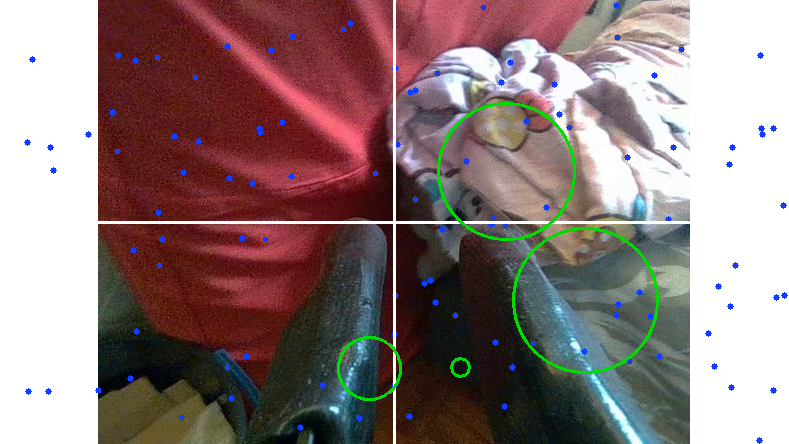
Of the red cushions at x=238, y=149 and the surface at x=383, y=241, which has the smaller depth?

the surface at x=383, y=241

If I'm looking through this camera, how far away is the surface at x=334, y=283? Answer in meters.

Roughly 0.069 meters from the viewpoint.

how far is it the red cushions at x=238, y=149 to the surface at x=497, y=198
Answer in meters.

About 0.256 meters apart.

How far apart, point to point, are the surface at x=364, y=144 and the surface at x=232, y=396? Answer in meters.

It comes to 0.320 meters.

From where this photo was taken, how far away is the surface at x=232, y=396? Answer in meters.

Roughly 0.420 meters from the viewpoint.

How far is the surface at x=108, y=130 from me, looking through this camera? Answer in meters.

I'd say 0.221 meters.

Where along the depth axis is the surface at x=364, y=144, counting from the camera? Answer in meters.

About 0.400 meters.

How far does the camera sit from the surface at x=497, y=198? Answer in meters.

0.392 meters, roughly.

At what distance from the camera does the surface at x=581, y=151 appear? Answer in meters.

I'd say 0.365 meters.

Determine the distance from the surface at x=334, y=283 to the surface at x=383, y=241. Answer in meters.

Straight line: 0.032 meters.

